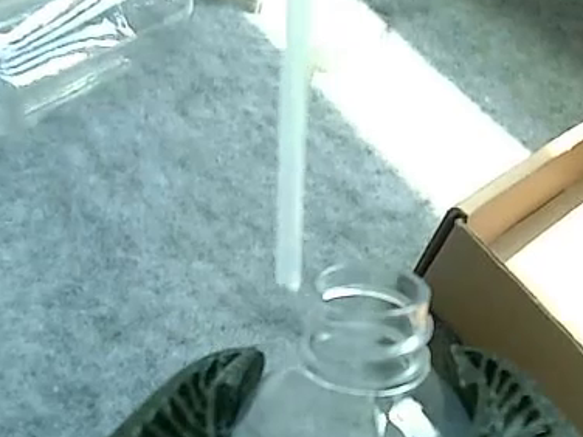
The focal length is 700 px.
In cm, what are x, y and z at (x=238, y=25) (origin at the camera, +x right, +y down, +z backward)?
(-2.3, -8.6, -31.7)

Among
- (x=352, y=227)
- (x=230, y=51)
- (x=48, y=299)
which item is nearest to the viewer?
(x=48, y=299)

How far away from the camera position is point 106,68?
279 millimetres

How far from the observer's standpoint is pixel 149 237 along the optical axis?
0.232m

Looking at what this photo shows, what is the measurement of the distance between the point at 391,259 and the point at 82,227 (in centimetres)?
10.3

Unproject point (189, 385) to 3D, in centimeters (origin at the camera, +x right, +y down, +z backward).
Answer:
(-1.5, 2.6, -11.0)

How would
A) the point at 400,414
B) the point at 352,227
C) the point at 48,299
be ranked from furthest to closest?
the point at 352,227, the point at 48,299, the point at 400,414

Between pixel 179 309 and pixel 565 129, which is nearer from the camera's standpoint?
pixel 179 309

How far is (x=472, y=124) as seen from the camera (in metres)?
0.309

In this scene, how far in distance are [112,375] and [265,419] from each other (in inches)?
3.76

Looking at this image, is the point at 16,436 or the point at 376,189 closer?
the point at 16,436

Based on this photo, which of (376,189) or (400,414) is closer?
(400,414)

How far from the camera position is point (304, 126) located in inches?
11.14

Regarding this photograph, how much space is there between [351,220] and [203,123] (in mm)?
68

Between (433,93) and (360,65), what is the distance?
36 millimetres

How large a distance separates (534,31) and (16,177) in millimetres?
278

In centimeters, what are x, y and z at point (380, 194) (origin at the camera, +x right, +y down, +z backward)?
(3.4, -0.9, -26.7)

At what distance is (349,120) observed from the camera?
292mm

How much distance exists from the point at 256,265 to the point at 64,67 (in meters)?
0.106

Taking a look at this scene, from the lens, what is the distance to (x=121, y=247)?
0.747 feet

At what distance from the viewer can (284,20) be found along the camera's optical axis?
328 millimetres

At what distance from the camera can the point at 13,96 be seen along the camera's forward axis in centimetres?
25.7

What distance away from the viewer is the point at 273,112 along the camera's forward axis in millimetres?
285
